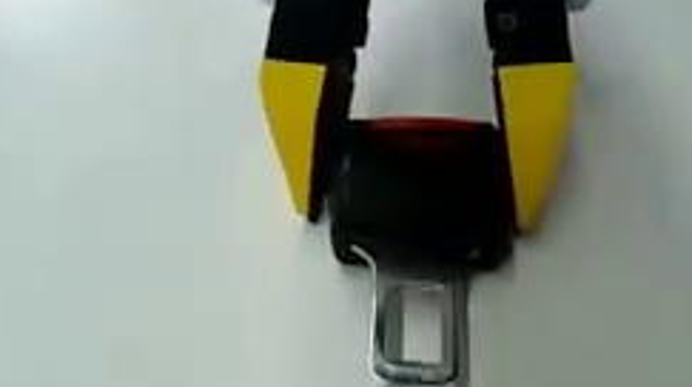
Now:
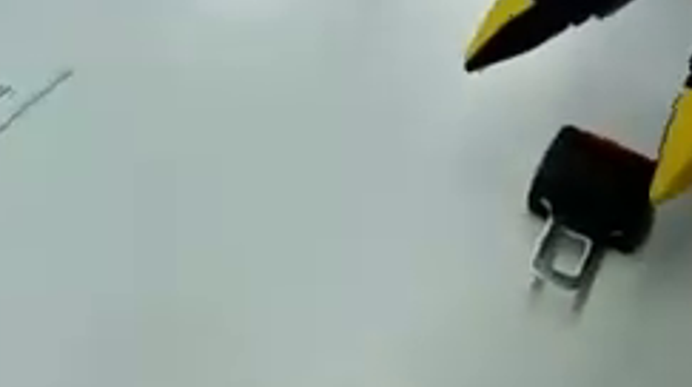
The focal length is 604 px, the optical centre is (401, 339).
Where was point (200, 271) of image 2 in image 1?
[42, 270]
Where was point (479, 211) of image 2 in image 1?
hidden
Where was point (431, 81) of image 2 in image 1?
[229, 10]
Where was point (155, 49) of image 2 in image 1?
out of view
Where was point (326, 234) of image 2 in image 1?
[156, 186]
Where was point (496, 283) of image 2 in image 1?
hidden
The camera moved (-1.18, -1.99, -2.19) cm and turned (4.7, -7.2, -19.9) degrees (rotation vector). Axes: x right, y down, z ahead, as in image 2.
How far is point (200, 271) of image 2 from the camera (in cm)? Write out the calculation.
In image 1: (42, 270)
Lens distortion: too large to triangulate
Estimated depth: about 22.1 cm
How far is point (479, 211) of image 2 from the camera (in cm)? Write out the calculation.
In image 1: hidden, so can't triangulate
Estimated depth: about 25.1 cm
